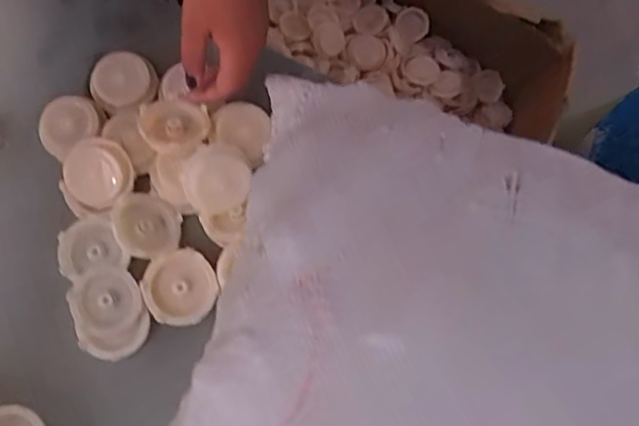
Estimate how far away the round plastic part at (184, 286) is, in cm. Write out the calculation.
Opposite edges: (140, 286), (219, 287)
Actual size ≈ 6.4 cm
Apparent size = √((219 - 140)² + (287 - 286)²) = 79 px
Focal length ≈ 600 px
Distance from the camera = focal length · actual size / apparent size = 600 · 6.4 / 79 = 48.6 cm
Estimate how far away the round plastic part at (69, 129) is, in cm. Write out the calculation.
Opposite edges: (41, 143), (93, 102)
Actual size ≈ 5.7 cm
Apparent size = √((93 - 41)² + (143 - 102)²) = 66 px
Distance from the camera = focal length · actual size / apparent size = 600 · 5.7 / 66 = 51.8 cm
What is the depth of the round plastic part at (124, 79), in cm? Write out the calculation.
Opposite edges: (89, 83), (159, 83)
Actual size ≈ 6.2 cm
Apparent size = 159 - 89 = 70 px
Distance from the camera = focal length · actual size / apparent size = 600 · 6.2 / 70 = 53.1 cm
